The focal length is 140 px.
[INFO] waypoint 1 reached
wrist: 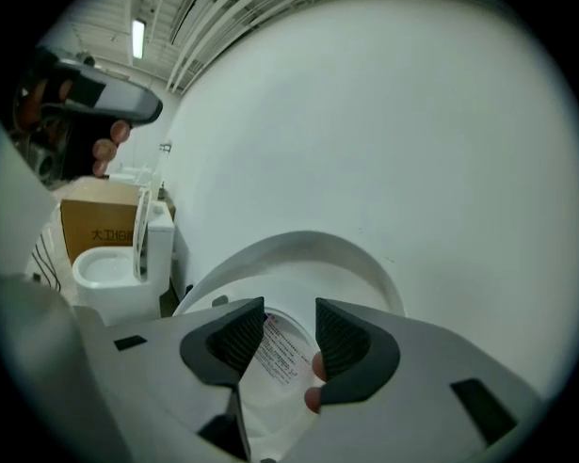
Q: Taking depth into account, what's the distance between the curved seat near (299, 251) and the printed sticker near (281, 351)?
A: 17.7 cm
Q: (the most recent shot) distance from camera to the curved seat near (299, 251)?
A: 21.9 cm
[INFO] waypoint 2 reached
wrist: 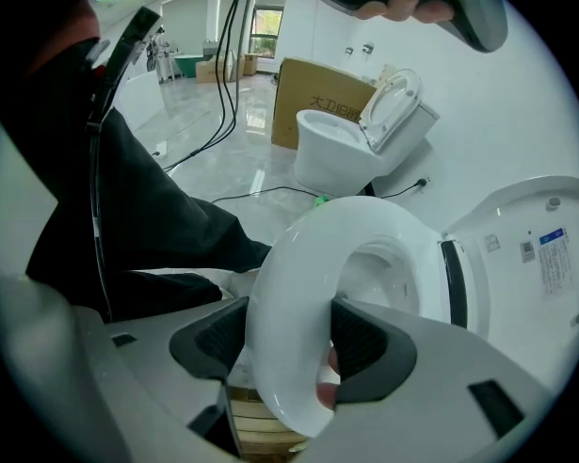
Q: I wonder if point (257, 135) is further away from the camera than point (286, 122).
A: yes
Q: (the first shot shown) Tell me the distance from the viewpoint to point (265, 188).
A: 35.5 cm
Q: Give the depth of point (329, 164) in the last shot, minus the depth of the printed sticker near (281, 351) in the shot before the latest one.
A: 53.3 cm
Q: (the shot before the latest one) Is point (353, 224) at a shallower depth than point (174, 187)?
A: yes
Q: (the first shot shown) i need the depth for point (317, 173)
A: 27.5 cm
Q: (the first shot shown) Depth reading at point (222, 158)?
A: 50.7 cm
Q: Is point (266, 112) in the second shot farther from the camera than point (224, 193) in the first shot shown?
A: yes
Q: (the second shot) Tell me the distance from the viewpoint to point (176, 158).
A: 86.3 cm
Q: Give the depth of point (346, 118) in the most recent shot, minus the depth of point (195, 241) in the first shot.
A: 20.2 cm
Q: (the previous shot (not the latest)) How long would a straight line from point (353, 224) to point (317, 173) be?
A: 12.6 cm
